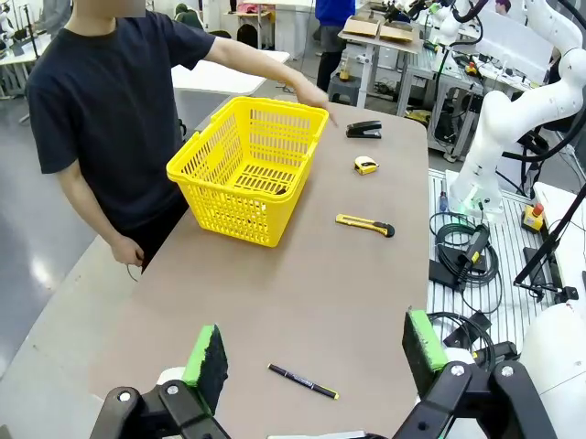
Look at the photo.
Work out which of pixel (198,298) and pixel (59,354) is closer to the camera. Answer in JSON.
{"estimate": "pixel (198,298)"}
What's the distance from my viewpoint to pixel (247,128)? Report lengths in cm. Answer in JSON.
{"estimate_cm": 86.0}
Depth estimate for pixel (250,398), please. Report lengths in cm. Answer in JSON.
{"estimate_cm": 50.7}
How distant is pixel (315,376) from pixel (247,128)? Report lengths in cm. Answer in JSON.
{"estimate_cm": 63.3}
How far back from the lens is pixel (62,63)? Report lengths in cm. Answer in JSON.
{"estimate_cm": 50.5}
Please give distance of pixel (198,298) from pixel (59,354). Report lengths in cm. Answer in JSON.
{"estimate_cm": 133.1}
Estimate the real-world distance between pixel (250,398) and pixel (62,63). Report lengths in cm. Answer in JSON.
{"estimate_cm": 73.8}
